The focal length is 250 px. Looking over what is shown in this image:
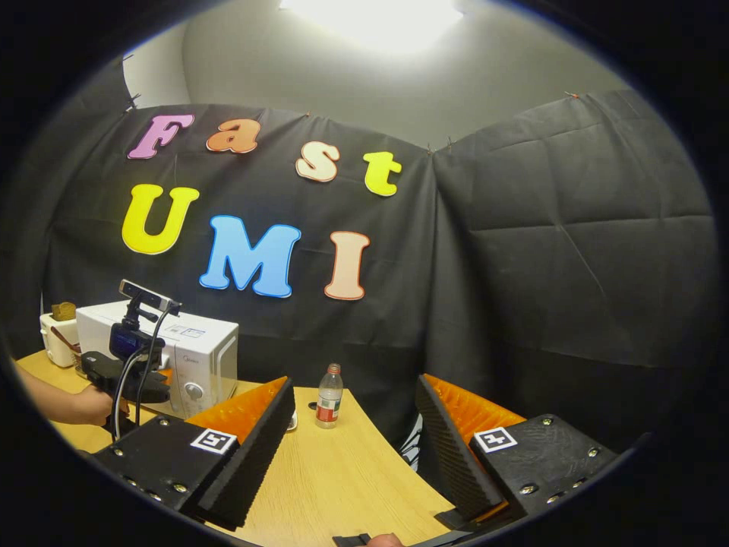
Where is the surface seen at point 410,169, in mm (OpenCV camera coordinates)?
(227, -577, 1074)

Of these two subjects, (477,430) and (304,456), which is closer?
(477,430)

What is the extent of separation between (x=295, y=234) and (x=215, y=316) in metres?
0.463

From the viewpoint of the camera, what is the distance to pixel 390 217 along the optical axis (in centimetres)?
102.2

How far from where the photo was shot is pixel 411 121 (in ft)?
4.226

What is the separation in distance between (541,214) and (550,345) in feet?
1.323

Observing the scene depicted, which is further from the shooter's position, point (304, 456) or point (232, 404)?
point (304, 456)

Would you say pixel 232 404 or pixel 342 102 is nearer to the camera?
pixel 232 404

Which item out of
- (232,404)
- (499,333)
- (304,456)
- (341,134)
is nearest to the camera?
(232,404)

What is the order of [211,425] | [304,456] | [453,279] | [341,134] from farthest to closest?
[341,134], [453,279], [304,456], [211,425]

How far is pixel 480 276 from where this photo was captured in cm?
71.4

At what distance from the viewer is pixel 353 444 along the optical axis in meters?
0.462

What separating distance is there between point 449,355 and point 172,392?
800 mm

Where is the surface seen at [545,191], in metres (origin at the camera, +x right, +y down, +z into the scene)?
(0.531, -0.273, 0.529)

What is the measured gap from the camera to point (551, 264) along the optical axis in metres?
0.501

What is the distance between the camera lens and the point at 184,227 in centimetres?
72.2

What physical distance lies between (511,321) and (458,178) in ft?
2.188

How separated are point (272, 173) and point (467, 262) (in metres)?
0.838

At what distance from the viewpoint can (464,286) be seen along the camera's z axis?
0.781m

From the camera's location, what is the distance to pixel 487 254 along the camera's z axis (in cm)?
68.4

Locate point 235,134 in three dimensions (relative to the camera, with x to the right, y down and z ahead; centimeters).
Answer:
(-56.8, -71.1, 80.8)

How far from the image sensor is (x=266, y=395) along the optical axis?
0.113 metres

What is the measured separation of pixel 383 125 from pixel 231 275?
1262mm
